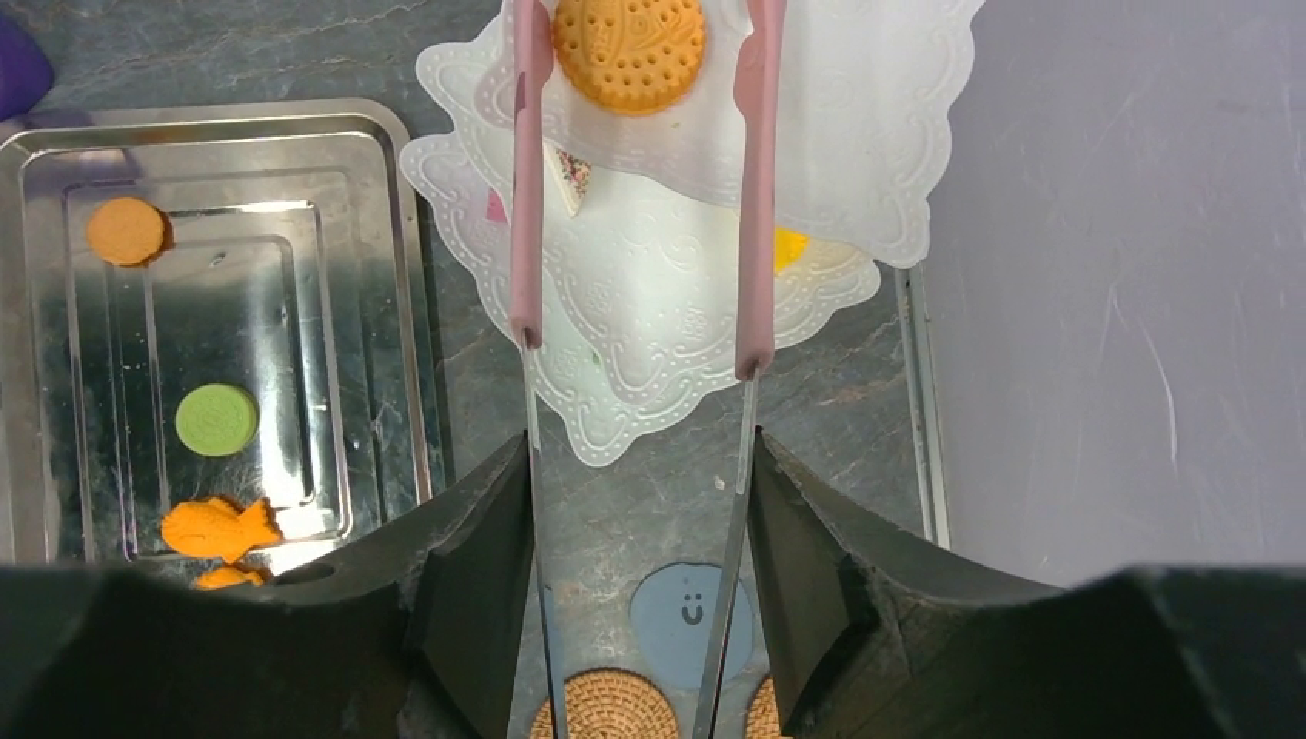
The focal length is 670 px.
Query: Give your best guess for how wide the round orange pastry at pixel (128,227) is. Answer in inches.
Result: about 1.8 inches
Query: Checking: how far is the small orange pastry at pixel (210,530) from my camera right now? Answer in inches.
Result: about 15.8 inches
Query: how far apart the small orange pastry at pixel (210,530) and the round orange pastry at pixel (128,227)
Answer in inches.
Result: about 7.8 inches
